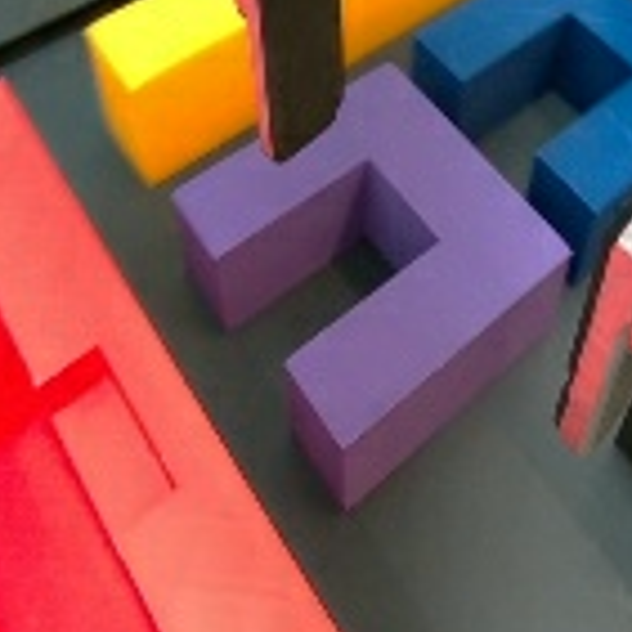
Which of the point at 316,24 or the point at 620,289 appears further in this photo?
the point at 316,24

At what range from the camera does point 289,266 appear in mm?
263

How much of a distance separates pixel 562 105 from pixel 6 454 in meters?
0.254

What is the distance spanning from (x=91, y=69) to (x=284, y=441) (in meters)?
0.178

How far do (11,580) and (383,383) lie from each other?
4.56 inches

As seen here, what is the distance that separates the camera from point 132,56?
0.917ft

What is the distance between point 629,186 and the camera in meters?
0.255

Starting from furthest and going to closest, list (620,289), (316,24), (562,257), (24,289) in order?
(562,257)
(24,289)
(316,24)
(620,289)

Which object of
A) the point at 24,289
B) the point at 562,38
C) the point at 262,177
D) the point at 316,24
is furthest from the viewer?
the point at 562,38

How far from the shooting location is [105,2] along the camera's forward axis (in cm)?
36.2

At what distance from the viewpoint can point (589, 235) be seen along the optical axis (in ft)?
0.825

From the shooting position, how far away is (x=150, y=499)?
0.583ft

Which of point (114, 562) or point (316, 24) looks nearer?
point (316, 24)

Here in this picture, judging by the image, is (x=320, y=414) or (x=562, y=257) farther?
(x=562, y=257)

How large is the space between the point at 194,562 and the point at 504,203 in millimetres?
148

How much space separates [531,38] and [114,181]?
180 millimetres

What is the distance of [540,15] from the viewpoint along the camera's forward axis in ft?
0.992

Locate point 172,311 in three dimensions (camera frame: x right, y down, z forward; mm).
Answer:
(-52, -1, 266)

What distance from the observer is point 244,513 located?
6.48 inches

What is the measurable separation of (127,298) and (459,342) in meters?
0.098

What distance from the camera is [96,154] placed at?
0.309 metres

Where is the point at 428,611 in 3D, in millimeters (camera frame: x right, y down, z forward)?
(34, 67, 206)

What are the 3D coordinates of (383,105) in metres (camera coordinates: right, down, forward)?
(0.027, -0.061, 0.275)
